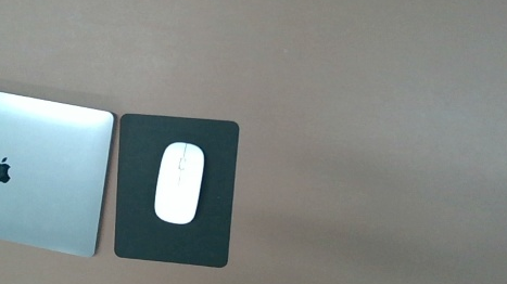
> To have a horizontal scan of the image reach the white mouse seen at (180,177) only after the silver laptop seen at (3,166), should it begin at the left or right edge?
left
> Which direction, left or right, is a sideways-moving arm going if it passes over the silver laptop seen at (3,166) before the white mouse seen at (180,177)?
right
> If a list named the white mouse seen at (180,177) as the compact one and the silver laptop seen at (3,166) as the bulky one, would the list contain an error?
no
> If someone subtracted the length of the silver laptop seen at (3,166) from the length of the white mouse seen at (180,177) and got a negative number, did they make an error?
no
